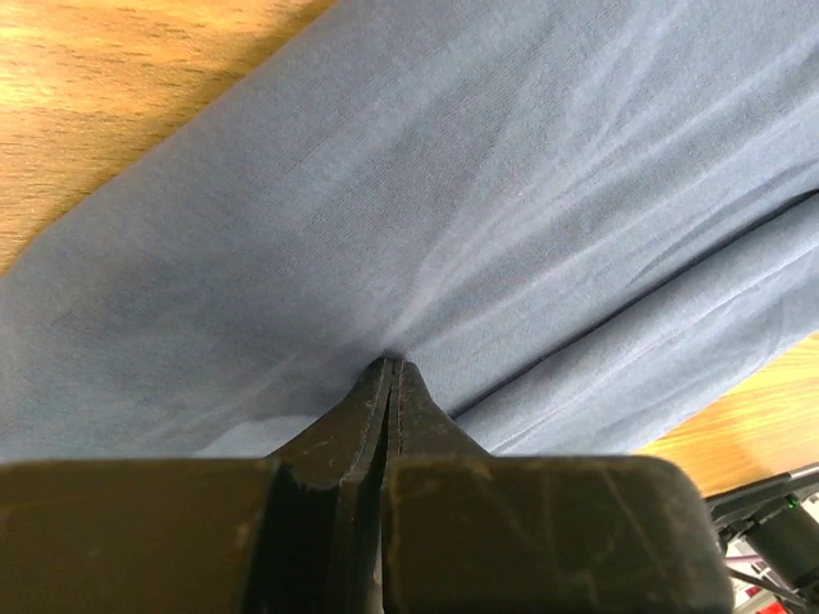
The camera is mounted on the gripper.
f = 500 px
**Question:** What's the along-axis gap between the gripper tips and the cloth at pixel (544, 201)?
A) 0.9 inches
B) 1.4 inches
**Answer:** A

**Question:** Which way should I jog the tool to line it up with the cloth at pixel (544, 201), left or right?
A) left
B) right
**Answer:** B

